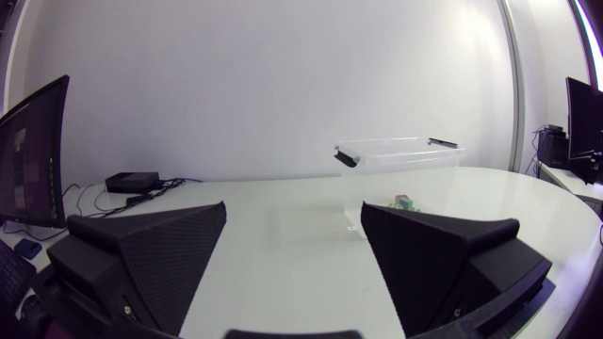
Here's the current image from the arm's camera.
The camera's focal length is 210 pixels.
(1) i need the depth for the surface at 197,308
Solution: 22.5 centimeters.
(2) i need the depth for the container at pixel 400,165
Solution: 34.6 centimeters.
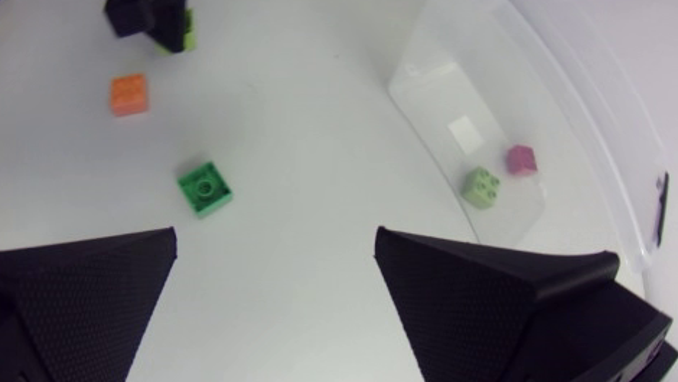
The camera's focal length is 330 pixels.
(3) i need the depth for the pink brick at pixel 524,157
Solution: 22.0 centimeters.
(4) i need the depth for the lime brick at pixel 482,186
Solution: 28.1 centimeters.
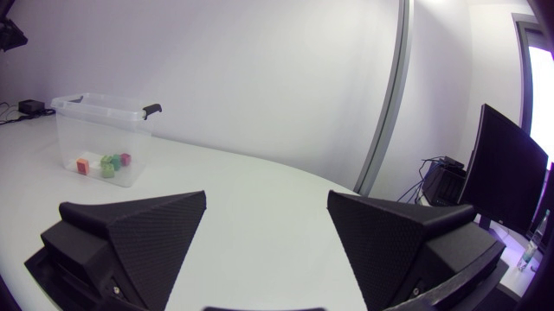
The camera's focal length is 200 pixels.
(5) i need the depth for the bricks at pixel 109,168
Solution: 33.0 centimeters.
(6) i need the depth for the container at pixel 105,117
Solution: 28.8 centimeters.
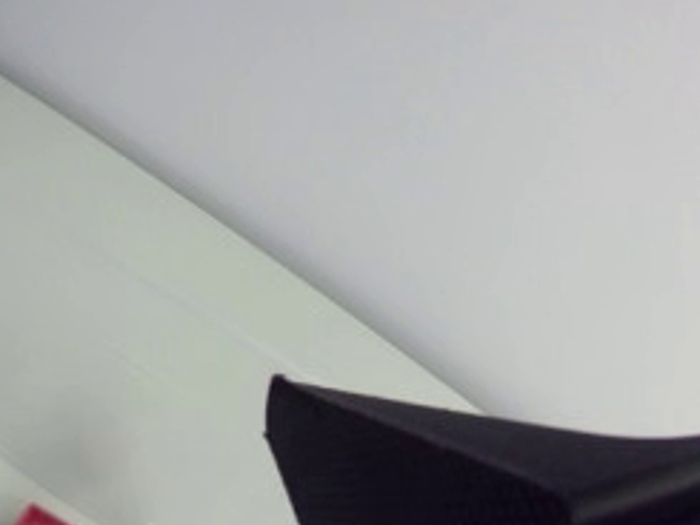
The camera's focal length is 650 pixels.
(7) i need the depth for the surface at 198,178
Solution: 55.8 centimeters.
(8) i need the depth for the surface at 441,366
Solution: 57.6 centimeters.
